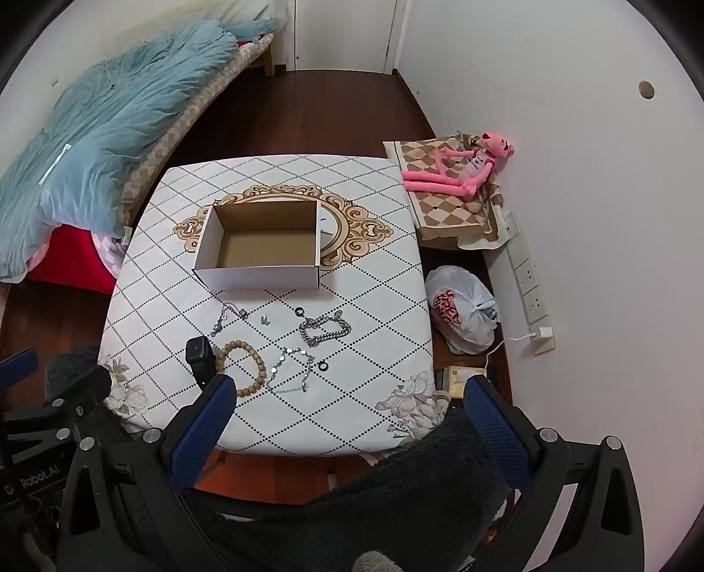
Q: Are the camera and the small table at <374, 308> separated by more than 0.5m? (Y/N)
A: N
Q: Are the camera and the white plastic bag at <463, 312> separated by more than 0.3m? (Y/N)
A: Y
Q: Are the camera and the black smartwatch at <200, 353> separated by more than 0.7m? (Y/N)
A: N
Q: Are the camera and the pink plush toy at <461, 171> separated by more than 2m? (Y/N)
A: N
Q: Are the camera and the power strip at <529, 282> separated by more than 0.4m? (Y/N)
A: Y
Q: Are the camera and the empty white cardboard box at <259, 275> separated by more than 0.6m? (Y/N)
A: N
